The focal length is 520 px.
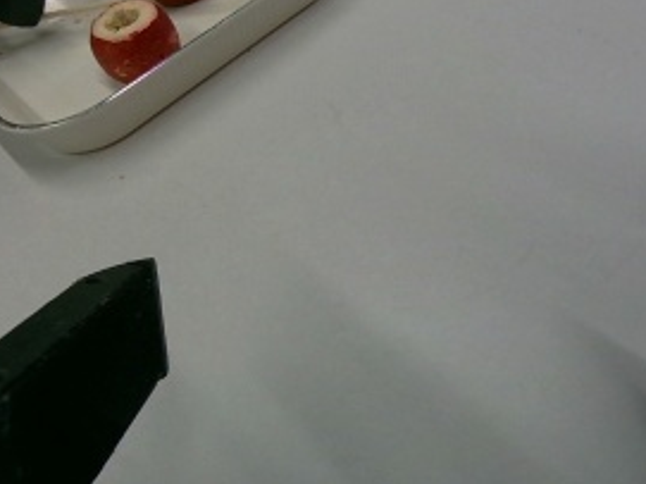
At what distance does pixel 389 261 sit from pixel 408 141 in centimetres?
4.2

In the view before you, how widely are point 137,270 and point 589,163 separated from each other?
11.5 cm

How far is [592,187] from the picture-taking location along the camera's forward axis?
0.423ft

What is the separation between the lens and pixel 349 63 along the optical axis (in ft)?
0.60

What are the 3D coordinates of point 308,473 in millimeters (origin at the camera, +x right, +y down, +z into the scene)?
(-3, 47, 106)

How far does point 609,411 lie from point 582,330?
0.02m

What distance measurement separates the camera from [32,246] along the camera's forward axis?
0.17 metres

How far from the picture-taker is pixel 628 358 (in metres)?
0.10

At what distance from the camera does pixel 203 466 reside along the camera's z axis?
11.3 cm

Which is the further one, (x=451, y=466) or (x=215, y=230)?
(x=215, y=230)

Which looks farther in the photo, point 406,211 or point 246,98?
point 246,98

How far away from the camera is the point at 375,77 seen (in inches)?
6.89

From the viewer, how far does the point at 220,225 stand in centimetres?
15.2

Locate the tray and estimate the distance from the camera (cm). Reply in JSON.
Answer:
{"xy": [220, 41], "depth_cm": 18.5}

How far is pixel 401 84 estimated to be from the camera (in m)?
0.17

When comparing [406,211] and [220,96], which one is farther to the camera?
[220,96]

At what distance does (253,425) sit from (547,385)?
0.208 feet

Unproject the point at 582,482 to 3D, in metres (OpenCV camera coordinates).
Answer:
(0.048, 0.045, 0.093)
